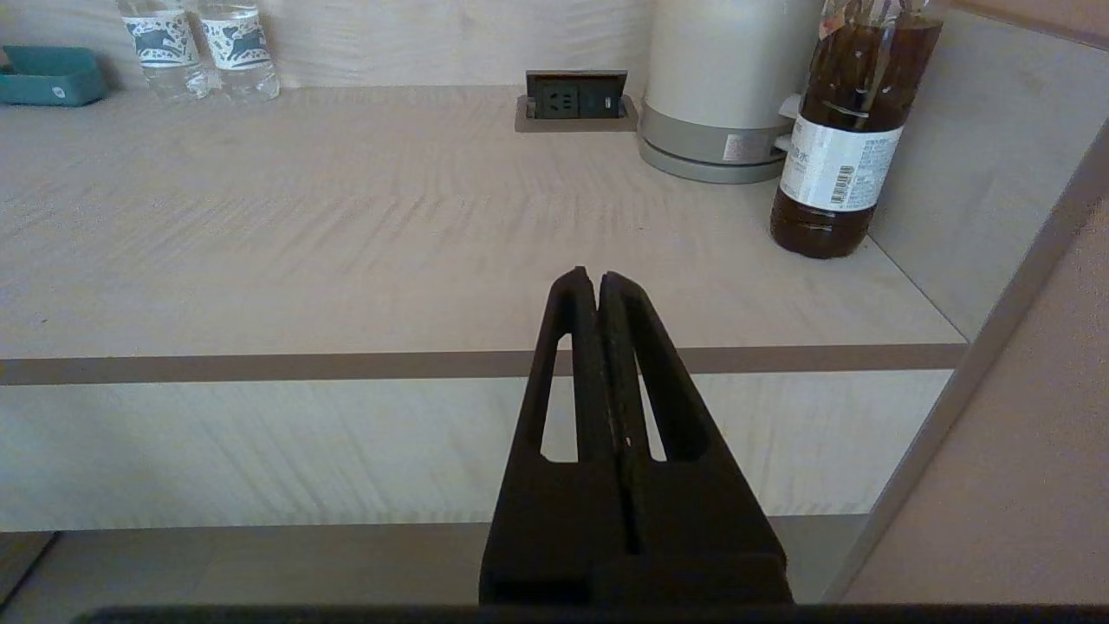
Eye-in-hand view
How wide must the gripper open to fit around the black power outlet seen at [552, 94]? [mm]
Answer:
52 mm
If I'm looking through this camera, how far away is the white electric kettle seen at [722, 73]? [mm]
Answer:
426 mm
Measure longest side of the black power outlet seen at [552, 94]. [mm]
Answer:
102 mm
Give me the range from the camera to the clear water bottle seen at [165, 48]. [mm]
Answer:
629 mm
